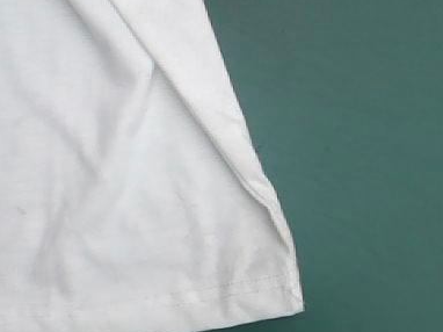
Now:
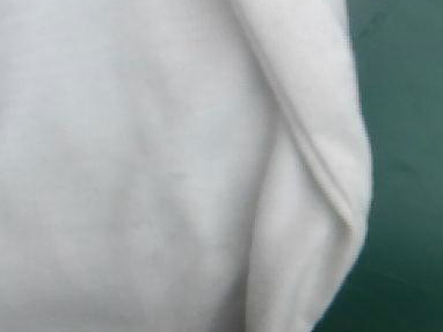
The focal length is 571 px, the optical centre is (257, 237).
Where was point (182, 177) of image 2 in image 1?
[185, 212]
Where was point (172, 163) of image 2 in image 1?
[181, 207]
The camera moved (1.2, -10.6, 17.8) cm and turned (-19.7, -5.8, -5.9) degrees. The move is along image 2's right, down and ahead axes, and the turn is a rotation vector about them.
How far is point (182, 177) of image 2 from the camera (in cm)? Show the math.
Same point in image 1: (185, 212)
Lens distortion: small
Corrected for the turn = (185, 212) rotated by (19.7, 5.8, 5.9) degrees = (254, 0)
Disparity in y = 0 - 177 = -177 px
Pixels from centre = 0 - 237 = -237 px
Depth = (focal length * move down - pixels from centre * move ahead) / disparity = (571 * (-10.6) - (-237) * 17.8) / (-177) = (-6052.6 - (-4218.6)) / (-177) = -1834 / (-177) = 10.4 cm
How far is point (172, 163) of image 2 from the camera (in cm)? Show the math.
Same point in image 1: (181, 207)
Lens distortion: small
Corrected for the turn = (181, 207) rotated by (19.7, 5.8, 5.9) degrees = (250, -6)
Disparity in y = -6 - 163 = -169 px
Pixels from centre = -6 - 237 = -243 px
Depth = (focal length * move down - pixels from centre * move ahead) / disparity = (571 * (-10.6) - (-243) * 17.8) / (-169) = (-6052.6 - (-4325.4)) / (-169) = -1727.2 / (-169) = 10.2 cm
